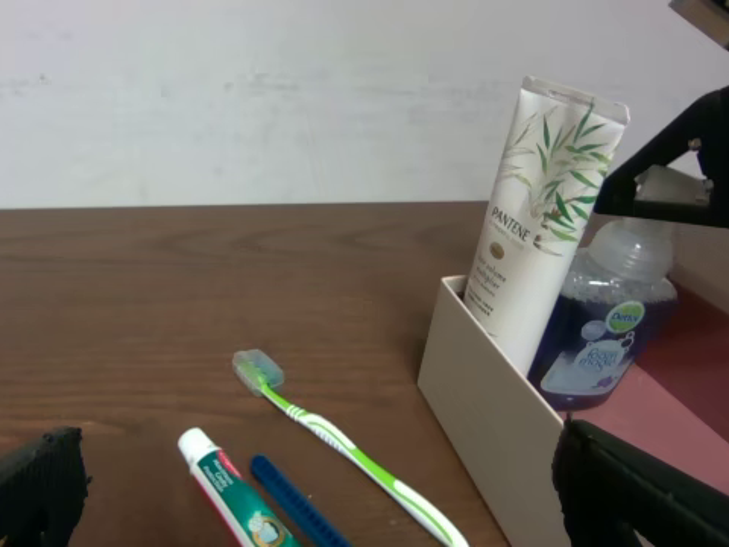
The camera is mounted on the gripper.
[request] If I draw an arrow from the bottle located at (618, 297) to the gripper, does it point right or left?
[reply] left
[request] Calling sorted(objects, key=lambda o: o.y) on pixel coordinates with y pointing down, which is first, the tube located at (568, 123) or the bottle located at (618, 297)?
[reply] the tube
[request] Suppose you stand behind the camera facing the same way. Which shoulder, left or right, is the tube farther from?
[reply] left
[request] Scanning this image right to left, as in Arabic, would you reach the tube before or after the centre?
[reply] before
